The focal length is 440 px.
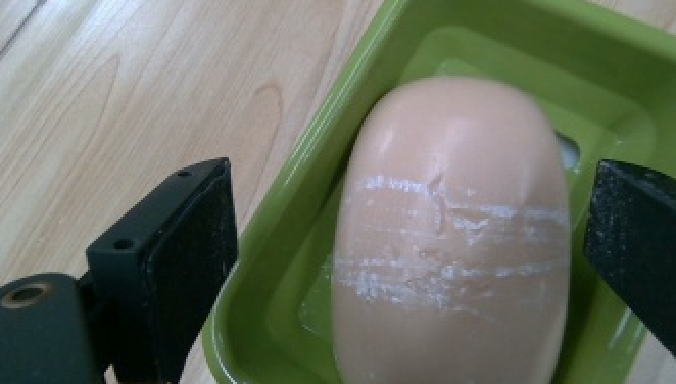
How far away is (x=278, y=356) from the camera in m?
0.125

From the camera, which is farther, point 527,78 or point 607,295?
point 527,78

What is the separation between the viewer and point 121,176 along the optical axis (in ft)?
0.545

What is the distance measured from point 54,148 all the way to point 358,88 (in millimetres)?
127

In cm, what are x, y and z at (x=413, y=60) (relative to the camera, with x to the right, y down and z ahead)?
(2.4, -4.1, 13.6)

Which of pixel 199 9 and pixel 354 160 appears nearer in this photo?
pixel 354 160

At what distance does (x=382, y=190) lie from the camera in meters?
0.093

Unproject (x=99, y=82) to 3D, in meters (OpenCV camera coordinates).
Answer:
(-0.092, -0.042, 0.175)

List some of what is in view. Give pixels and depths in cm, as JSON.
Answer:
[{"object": "glossy green rectangular plastic dish", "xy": [648, 62], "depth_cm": 10.4}]

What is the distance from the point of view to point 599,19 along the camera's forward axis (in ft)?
0.341

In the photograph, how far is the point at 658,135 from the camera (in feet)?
0.373

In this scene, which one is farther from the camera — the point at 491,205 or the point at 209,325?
the point at 209,325

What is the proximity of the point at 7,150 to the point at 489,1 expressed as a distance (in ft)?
0.603

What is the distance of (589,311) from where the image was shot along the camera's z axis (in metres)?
0.100

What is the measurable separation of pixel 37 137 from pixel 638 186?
198 mm

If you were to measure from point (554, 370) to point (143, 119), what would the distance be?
0.519 feet

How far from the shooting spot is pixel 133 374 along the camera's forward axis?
7.0 centimetres

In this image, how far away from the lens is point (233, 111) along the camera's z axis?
0.162 meters
